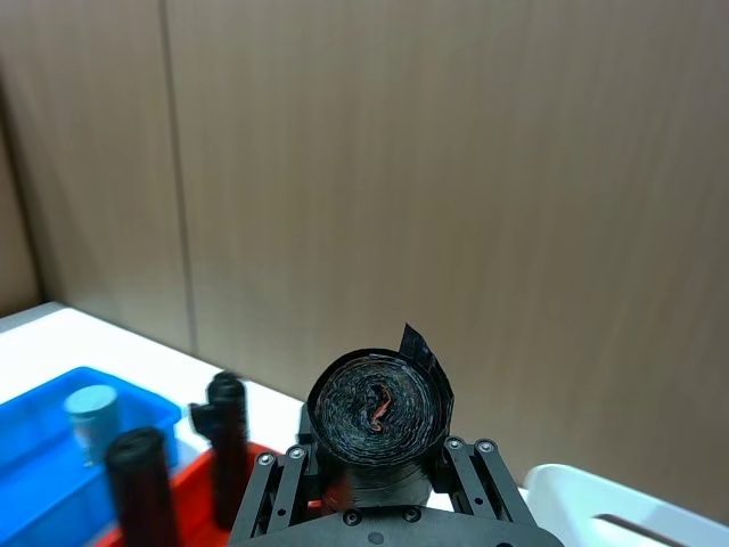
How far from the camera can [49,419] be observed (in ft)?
1.72

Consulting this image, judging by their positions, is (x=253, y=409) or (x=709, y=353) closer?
(x=709, y=353)

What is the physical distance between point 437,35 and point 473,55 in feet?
0.13

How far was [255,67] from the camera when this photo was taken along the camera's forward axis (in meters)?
0.51

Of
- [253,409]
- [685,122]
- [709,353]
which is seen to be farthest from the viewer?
[253,409]

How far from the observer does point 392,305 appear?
0.52 meters

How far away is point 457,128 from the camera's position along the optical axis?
427 millimetres

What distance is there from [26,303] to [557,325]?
0.92 metres

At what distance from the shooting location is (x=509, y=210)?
16.85 inches

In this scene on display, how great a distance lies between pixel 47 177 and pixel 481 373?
75.7 centimetres

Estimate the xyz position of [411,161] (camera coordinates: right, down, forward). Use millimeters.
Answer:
(50, -115, 458)

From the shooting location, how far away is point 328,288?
557 mm

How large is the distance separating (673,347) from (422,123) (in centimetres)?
31.0

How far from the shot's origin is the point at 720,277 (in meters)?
0.37

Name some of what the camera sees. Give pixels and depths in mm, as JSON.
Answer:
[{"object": "blue box", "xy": [40, 463], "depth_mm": 502}, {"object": "jar", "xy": [88, 416], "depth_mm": 466}]

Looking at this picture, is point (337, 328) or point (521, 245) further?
point (337, 328)

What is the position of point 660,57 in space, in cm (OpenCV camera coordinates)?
(22.8, -16.6, 34.1)

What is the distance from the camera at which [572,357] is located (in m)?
0.44
